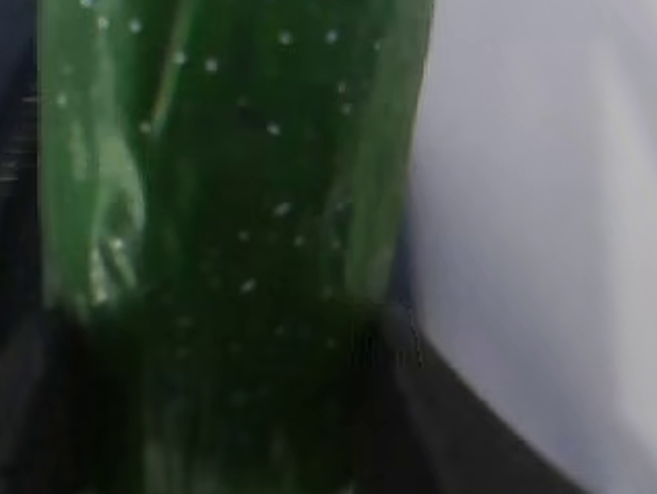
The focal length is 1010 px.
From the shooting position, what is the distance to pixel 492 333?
32.0 centimetres

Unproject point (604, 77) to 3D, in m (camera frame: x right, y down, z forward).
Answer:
(0.076, -0.047, 0.289)

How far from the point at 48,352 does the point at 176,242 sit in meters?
0.018

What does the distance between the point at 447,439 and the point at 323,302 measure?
0.022m

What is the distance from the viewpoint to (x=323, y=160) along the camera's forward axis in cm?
10.0

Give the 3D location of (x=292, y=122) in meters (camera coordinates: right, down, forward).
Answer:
(-0.003, -0.012, 0.097)

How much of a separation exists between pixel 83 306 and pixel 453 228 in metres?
0.228

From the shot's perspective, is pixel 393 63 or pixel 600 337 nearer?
pixel 393 63

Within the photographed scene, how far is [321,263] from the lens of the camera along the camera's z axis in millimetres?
105

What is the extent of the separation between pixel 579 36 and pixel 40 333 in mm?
222

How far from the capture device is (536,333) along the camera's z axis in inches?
12.24

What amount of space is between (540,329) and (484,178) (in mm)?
47

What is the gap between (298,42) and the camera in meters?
0.094

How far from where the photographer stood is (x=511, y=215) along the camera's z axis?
12.27 inches

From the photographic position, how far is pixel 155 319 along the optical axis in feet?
0.340

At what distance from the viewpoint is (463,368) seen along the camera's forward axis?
1.075 feet

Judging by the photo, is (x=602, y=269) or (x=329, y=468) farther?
(x=602, y=269)

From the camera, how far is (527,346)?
313 mm

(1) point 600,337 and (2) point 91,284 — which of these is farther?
(1) point 600,337

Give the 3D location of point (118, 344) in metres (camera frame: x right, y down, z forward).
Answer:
(-0.022, 0.010, 0.105)

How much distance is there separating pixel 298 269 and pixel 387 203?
1.3cm
